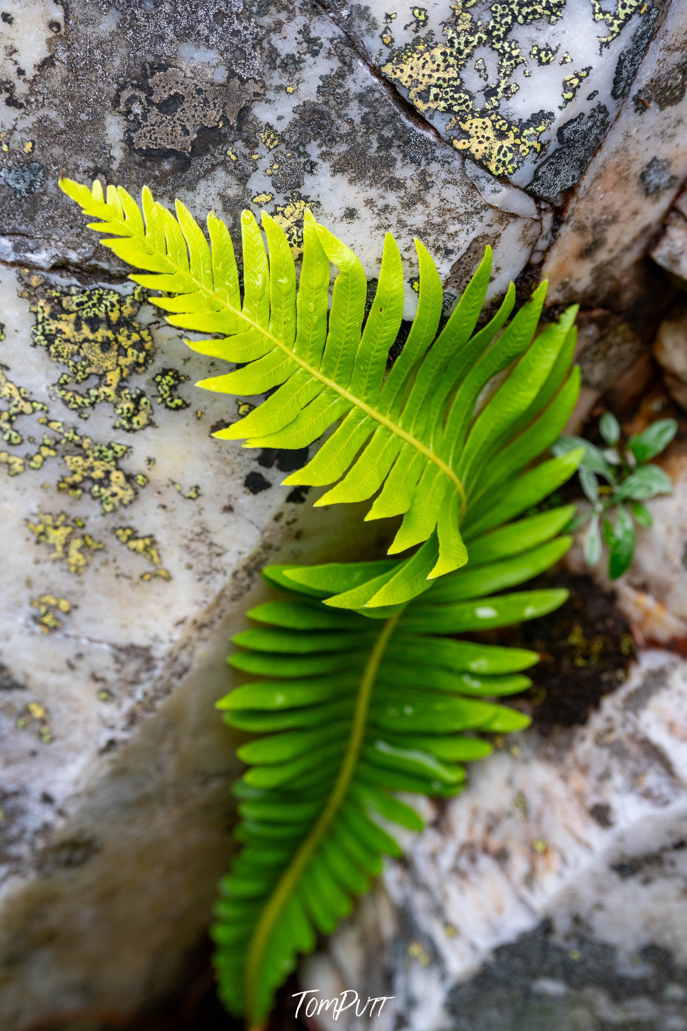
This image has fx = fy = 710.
How much distance separates the camera from pixel (x=482, y=599)? Answer in a sentence.
It's roughly 8.0 inches from the lens.
Does the gap between the lens and the yellow lichen patch located at (x=94, y=347) exceed 2.6 inches?
Yep
What's the depth to the small green seedling? Tell me briefly.
8.2 inches or so.
How far is pixel (x=108, y=136) from me, looking through this camera? Tell me briefly.
Close to 6.0 inches.
How far from the camera would you say pixel (x=118, y=301) is? Tell me briefly.
Roughly 6.3 inches from the viewpoint.
How much distance separates the camera from pixel (x=463, y=700)? Tell me briefly.
About 8.2 inches from the camera.
